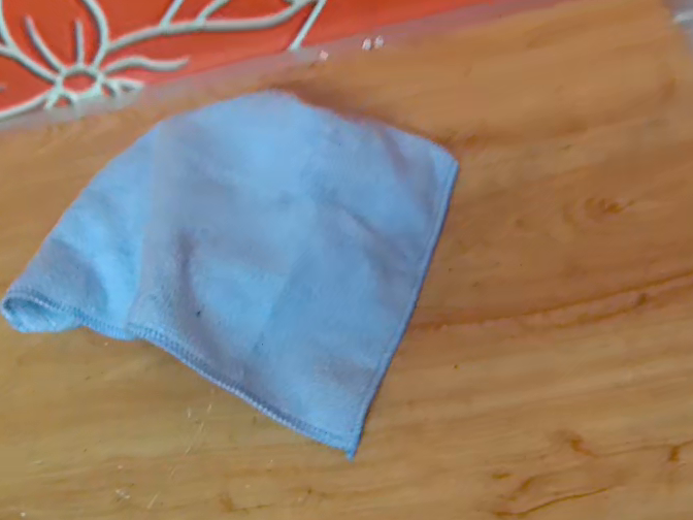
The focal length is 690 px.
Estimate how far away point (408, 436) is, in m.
0.329
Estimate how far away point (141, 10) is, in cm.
47.5
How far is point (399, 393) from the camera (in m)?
0.342
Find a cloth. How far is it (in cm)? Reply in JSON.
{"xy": [256, 253], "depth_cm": 36.7}
